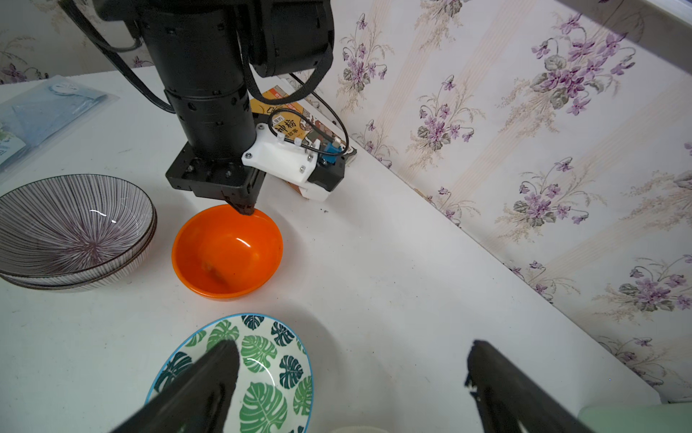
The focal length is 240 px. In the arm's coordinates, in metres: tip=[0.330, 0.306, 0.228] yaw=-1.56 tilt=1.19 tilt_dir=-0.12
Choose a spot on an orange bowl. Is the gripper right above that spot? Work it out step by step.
Orange bowl: at (227, 245)
Going straight down, the gripper lands at: (289, 401)
Error right in the picture ≈ -0.102 m
Error up in the picture ≈ 0.154 m
Picture right, in the arm's axes = (cos(yaw), sin(yaw)) = (cos(-1.56), sin(-1.56)) = (0.011, -1.000)
Picture up, in the arm's axes = (-sin(yaw), cos(yaw)) = (1.000, 0.011)
Move = error right × picture right + error up × picture up = -0.102 × (0.011, -1.000) + 0.154 × (1.000, 0.011) = (0.153, 0.104) m
New position = tip + move = (0.330, 0.306) + (0.153, 0.104) = (0.483, 0.410) m
Distance to move = √(0.153² + 0.104²) = 0.185 m
Lined up (within 0.02 m)? 0.185 ≥ 0.02, so no
